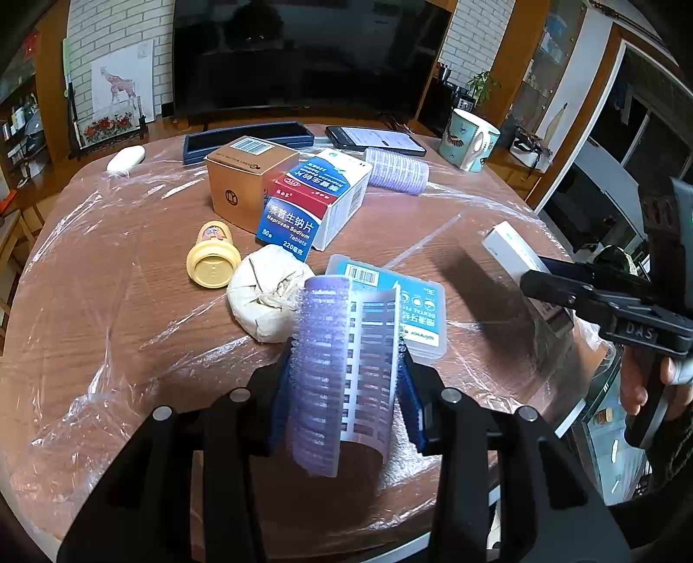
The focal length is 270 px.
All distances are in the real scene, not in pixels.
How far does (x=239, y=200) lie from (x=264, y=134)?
6.04 inches

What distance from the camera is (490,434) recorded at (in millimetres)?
62

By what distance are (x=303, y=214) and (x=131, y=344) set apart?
5.75 inches

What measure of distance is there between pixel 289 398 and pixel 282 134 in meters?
0.303

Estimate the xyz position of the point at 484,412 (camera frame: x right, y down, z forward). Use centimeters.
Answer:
(4.3, 4.0, 6.6)

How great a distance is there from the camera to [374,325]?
0.295 ft

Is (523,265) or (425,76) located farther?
(425,76)

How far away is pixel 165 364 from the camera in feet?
0.420

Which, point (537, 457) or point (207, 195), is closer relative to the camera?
point (537, 457)

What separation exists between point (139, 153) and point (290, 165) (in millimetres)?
234

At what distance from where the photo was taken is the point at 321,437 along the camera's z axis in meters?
0.075

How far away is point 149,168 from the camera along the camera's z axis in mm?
230

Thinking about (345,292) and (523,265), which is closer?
(345,292)

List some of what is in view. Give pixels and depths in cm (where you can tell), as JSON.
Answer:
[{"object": "yellow cap bottle", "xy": [212, 256], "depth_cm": 14.5}, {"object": "purple hair roller", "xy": [341, 368], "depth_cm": 7.8}, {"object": "crumpled paper wad", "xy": [264, 290], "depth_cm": 14.7}, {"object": "brown carton", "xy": [243, 177], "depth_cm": 16.3}, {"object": "dark blue case", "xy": [216, 142], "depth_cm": 25.0}, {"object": "blue dental floss case", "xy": [406, 307]}]

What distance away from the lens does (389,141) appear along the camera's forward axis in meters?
0.347

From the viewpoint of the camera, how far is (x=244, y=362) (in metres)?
0.142

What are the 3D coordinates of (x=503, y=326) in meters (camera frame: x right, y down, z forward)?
(0.136, 0.037, 0.195)

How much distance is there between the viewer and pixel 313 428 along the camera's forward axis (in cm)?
7.6
